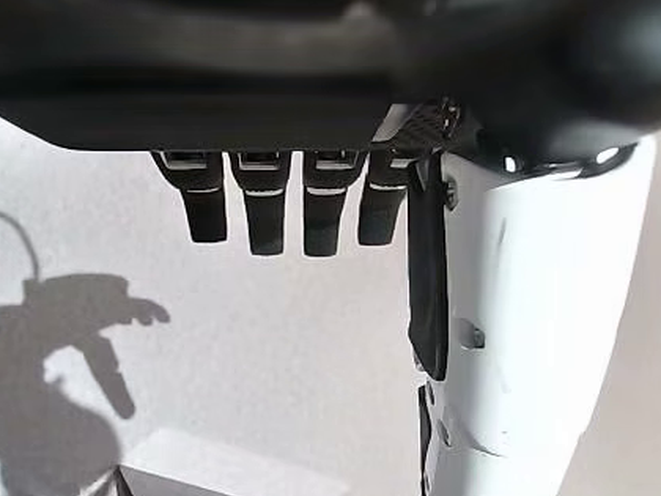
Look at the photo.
Between the spot at (638,402) and the spot at (271,271), the lens is nearest to the spot at (271,271).
The image puts the spot at (145,451) at a depth of 59.0 centimeters.
The distance from the spot at (251,333) to the spot at (271,271) is 9.3 centimeters.
From the lens, the spot at (211,432) is about 63.8 centimeters away.
